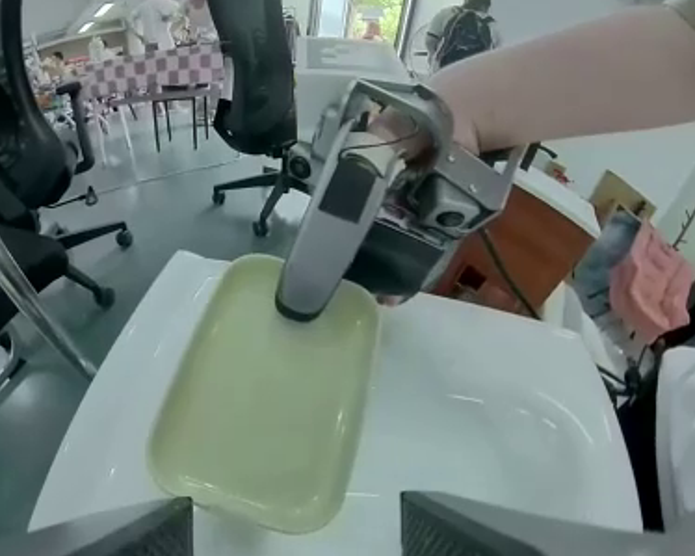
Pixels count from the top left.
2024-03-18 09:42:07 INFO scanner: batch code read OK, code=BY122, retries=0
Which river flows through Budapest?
The Danube
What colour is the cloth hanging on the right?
The cloth is pink.
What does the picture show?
A hand holds a grey gripper device at the edge of a pale green tray on a glossy white surface, with office chairs and people in the room behind.
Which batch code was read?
BY122
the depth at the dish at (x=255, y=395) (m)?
0.108
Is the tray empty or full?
Empty
